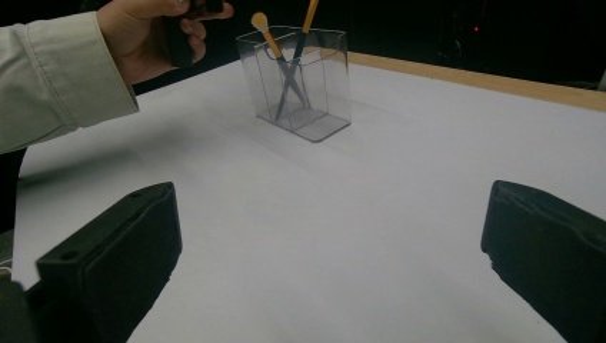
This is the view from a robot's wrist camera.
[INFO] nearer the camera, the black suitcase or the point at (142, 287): no black suitcase in view
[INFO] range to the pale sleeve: 30.3 cm
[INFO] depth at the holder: 32.2 cm
